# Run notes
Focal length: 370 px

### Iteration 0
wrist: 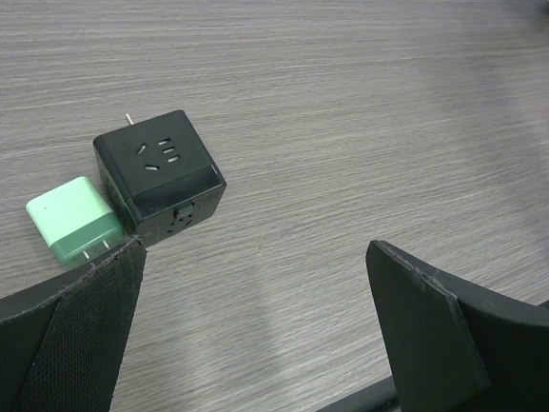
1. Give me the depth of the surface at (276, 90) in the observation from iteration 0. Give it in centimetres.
around 34.4 cm

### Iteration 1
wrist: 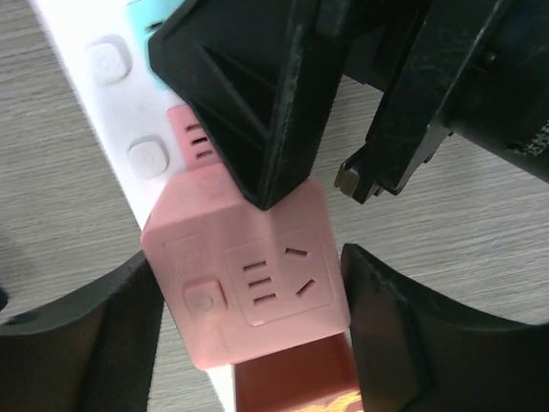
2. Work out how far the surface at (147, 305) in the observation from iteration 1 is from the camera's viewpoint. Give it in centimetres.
around 11.4 cm
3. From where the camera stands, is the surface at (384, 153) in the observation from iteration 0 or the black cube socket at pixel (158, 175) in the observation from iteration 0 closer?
the black cube socket at pixel (158, 175) in the observation from iteration 0
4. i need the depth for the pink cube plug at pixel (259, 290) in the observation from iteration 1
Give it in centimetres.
around 11.9 cm
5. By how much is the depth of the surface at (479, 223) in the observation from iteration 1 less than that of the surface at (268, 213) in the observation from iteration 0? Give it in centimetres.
6.8 cm
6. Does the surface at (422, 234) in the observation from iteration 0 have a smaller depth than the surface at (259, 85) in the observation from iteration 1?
no
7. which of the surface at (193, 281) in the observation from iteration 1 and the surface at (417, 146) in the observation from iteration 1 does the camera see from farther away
the surface at (193, 281) in the observation from iteration 1
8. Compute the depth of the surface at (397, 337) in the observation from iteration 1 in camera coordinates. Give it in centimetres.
around 9.0 cm
